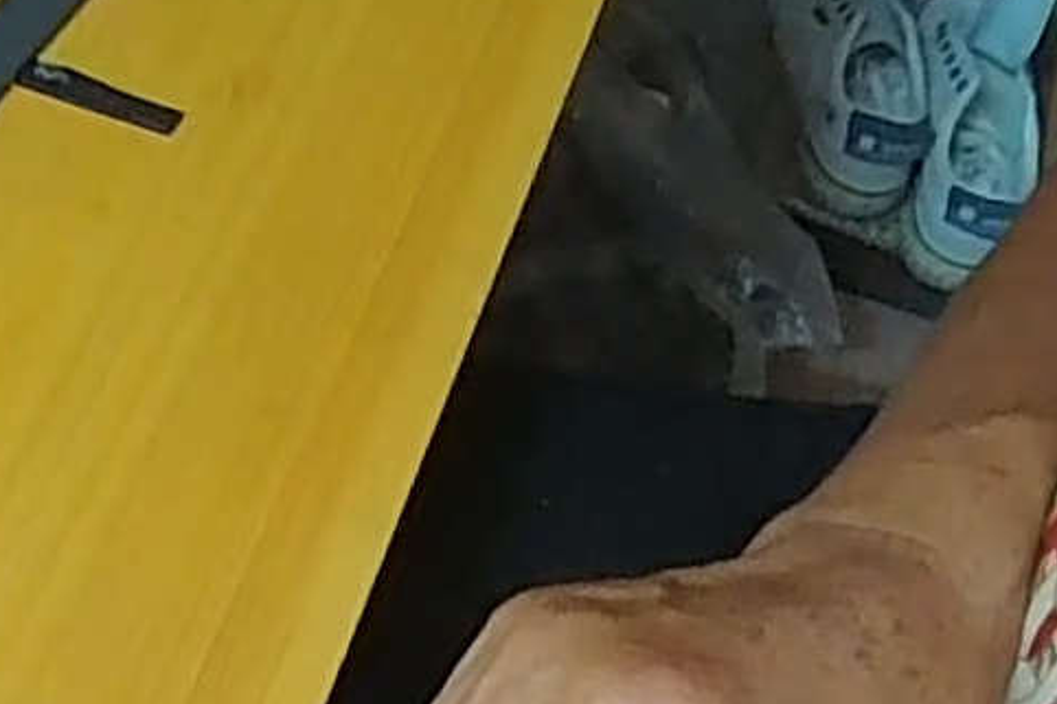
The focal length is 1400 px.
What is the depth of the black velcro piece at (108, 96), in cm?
37.5
